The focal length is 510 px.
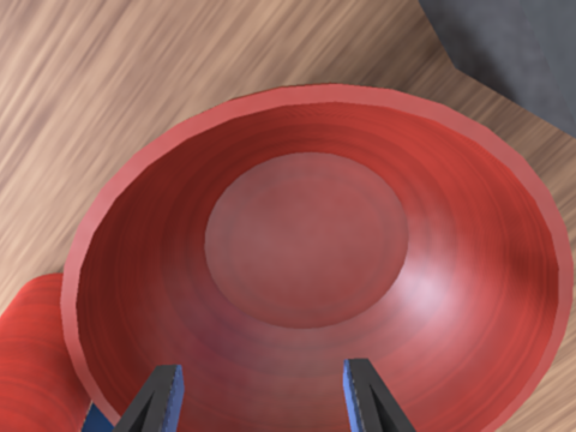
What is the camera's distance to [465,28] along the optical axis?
0.314ft

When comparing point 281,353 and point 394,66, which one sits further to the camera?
point 281,353

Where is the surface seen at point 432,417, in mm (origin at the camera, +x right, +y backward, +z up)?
(39, -136, -54)

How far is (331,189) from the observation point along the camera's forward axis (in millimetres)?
135

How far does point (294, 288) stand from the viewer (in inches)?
5.87

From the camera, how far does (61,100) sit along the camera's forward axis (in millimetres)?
125

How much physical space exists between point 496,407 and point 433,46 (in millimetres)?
89

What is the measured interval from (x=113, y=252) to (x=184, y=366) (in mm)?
43

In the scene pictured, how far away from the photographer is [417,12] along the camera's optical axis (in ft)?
0.392

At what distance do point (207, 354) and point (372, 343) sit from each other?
0.049 metres

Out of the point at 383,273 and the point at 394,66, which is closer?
the point at 394,66

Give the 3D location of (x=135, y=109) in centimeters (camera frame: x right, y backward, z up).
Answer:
(-3.8, -12.7, 2.7)

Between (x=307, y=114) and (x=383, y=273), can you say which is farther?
(x=383, y=273)

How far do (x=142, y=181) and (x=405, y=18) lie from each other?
72mm

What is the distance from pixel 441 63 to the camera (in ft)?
0.410

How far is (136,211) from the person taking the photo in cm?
11.3

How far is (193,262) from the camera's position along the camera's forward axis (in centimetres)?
14.0
